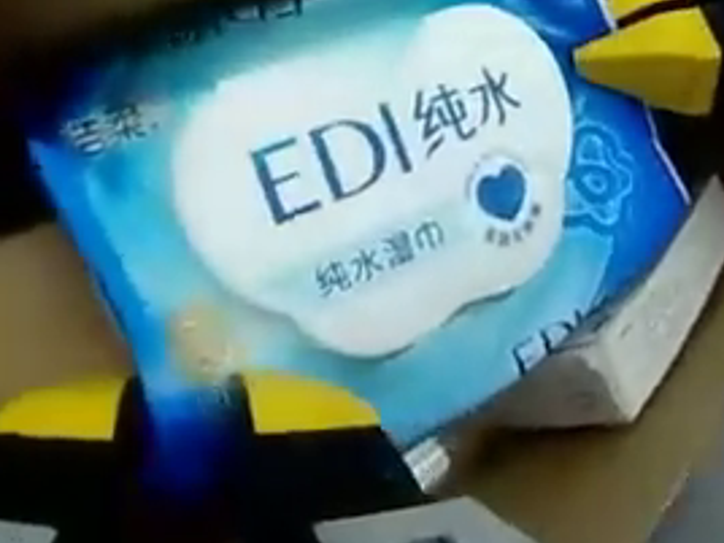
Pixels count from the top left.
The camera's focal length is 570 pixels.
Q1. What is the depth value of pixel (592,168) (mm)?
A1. 158 mm

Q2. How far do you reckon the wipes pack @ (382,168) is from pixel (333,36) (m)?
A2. 0.033 m

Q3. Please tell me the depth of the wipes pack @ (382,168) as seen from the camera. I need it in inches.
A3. 5.2 in

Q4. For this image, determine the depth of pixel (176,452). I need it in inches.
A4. 4.4 in

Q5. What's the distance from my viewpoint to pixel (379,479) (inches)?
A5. 3.3 in

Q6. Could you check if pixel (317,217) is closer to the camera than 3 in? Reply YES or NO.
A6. NO

